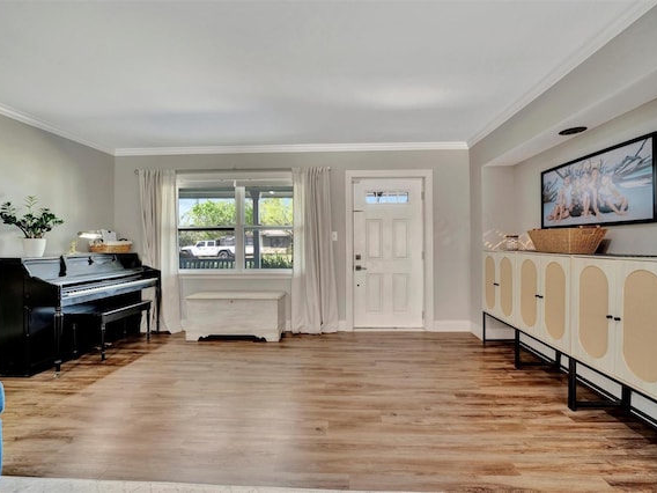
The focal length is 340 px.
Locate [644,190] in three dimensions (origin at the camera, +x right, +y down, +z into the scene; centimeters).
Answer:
(211, -37, 219)

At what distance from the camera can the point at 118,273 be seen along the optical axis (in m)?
4.03

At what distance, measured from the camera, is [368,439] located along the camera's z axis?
203 cm

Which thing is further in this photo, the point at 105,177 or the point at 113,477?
the point at 105,177

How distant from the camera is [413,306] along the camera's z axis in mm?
4550

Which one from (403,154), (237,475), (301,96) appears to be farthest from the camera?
(403,154)

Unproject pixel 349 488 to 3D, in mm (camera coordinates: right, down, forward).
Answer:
(106, 1176, 1631)

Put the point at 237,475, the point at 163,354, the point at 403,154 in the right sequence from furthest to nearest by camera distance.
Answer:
the point at 403,154
the point at 163,354
the point at 237,475

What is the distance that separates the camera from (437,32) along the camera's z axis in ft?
6.71

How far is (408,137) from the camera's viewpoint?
162 inches

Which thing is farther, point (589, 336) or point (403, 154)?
point (403, 154)

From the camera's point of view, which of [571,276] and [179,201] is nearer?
[571,276]

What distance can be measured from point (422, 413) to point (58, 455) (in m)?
2.21

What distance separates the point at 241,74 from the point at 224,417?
2.48m

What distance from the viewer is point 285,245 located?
4.67 m

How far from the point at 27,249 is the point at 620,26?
487cm

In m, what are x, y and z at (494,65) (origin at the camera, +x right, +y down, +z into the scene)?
(1.21, -1.32, 2.42)

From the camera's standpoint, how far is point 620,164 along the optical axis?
7.80 ft

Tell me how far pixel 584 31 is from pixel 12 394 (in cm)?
480

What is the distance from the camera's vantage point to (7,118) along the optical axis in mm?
3298

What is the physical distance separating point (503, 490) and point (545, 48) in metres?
2.63

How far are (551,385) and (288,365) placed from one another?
2.30 m

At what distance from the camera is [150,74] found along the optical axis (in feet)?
8.51
